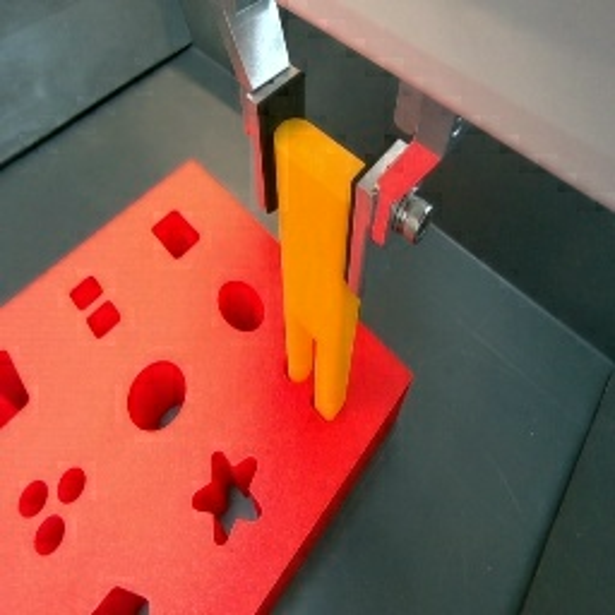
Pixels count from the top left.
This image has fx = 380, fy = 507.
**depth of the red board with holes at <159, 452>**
about 22 centimetres

